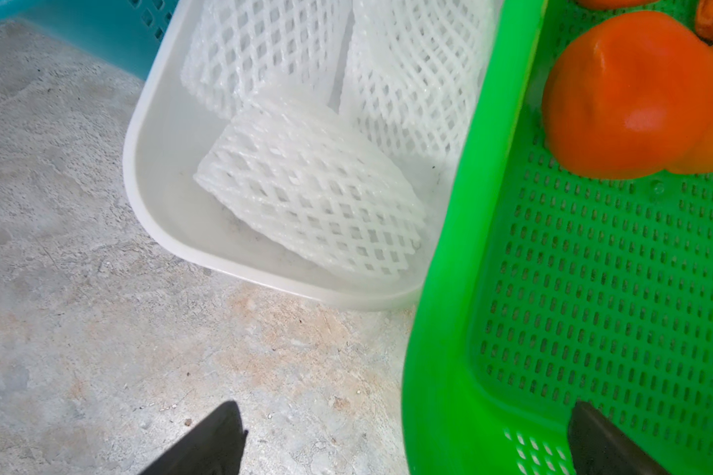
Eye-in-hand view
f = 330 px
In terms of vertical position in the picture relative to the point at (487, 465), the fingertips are further up.
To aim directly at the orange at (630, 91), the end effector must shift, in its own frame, up.
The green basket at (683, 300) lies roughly 20.6 cm from the fingertips.
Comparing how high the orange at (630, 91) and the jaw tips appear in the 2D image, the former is higher.
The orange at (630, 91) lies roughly 16.2 cm from the fingertips.
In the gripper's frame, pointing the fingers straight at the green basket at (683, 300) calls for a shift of 17.3 cm right and 4.2 cm down.
